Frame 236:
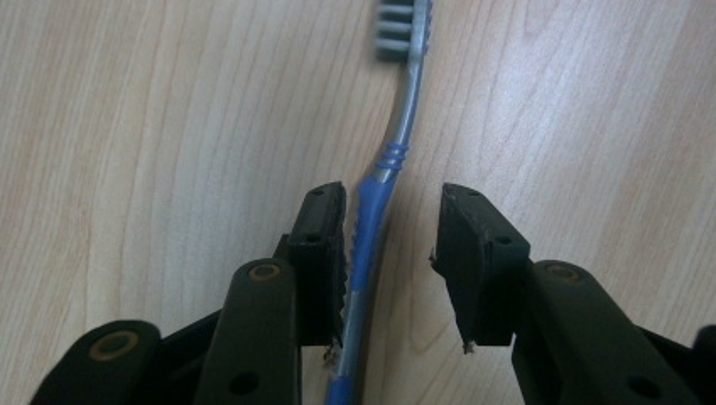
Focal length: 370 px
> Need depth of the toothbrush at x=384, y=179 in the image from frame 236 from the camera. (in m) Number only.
0.125
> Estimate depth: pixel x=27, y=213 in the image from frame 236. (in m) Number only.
0.138
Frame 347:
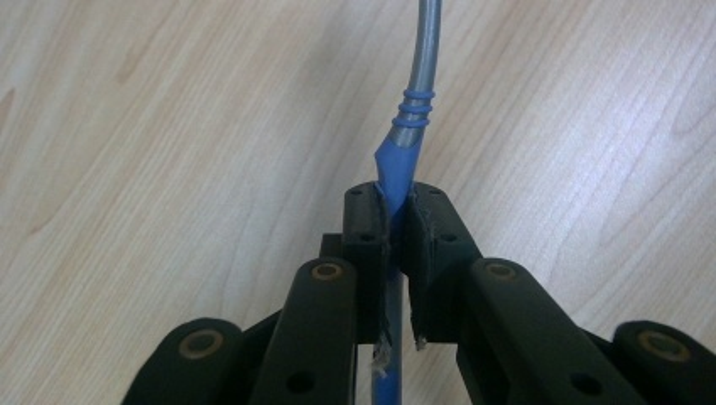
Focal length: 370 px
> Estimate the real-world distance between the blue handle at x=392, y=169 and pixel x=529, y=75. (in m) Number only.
0.090
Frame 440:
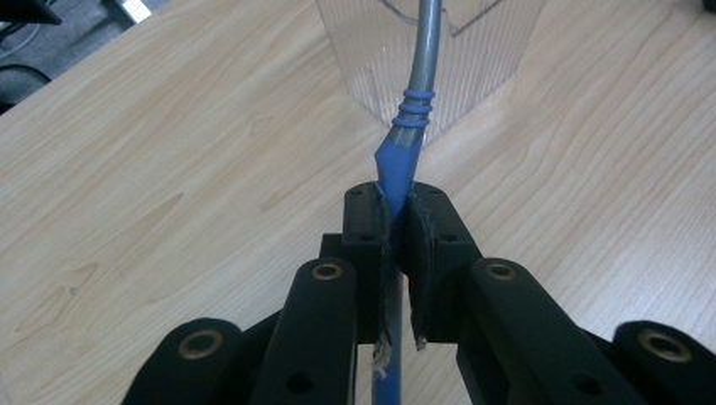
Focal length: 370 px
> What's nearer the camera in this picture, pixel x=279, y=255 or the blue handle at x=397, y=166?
blue handle at x=397, y=166
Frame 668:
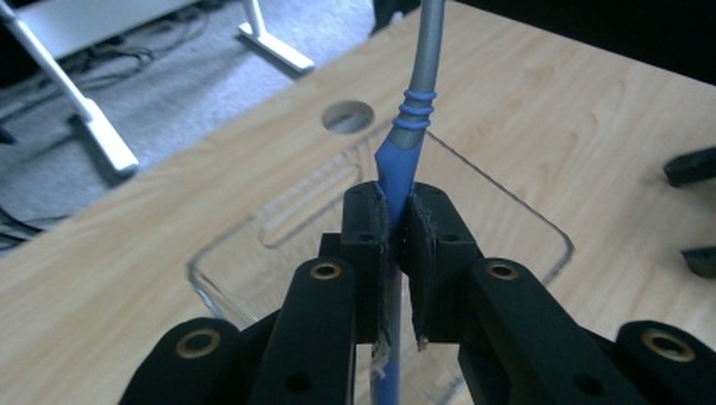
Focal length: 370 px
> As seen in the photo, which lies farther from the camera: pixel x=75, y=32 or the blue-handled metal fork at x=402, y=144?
pixel x=75, y=32
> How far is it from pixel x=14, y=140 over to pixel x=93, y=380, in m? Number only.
1.347
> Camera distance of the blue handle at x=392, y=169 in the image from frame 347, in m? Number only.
0.097
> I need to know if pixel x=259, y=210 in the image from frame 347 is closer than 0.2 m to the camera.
yes
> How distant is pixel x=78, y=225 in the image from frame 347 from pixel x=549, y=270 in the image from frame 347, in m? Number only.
0.220
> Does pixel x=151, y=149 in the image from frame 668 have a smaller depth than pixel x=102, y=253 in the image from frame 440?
no
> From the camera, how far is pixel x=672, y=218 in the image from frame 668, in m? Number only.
0.255
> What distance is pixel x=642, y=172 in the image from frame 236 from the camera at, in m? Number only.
0.124
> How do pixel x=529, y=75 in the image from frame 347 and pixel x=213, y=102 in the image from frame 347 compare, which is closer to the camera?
pixel x=529, y=75 in the image from frame 347
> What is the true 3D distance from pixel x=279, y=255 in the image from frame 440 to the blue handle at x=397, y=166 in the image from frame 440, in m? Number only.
0.150
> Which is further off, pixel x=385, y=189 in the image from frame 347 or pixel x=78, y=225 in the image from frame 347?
pixel x=78, y=225 in the image from frame 347
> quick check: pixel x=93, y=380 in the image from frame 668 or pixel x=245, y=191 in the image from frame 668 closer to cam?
pixel x=93, y=380 in the image from frame 668
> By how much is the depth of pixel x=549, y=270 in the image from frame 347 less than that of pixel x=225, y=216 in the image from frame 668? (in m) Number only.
0.141
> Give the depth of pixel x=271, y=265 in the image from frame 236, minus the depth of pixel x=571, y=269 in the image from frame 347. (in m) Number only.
-0.069
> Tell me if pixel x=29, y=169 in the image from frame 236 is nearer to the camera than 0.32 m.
yes
